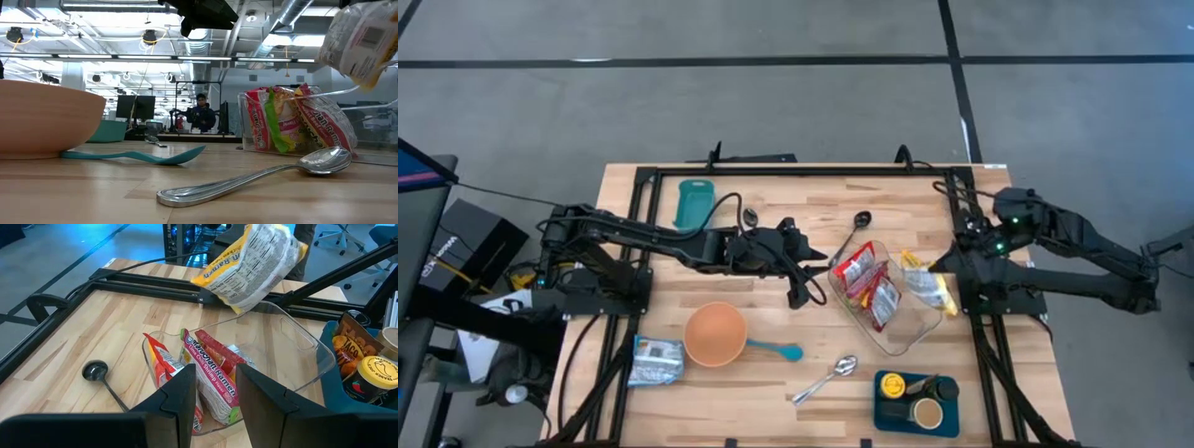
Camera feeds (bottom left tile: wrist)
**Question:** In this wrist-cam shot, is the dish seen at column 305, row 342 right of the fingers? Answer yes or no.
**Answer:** yes

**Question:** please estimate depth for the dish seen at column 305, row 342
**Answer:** 18 in

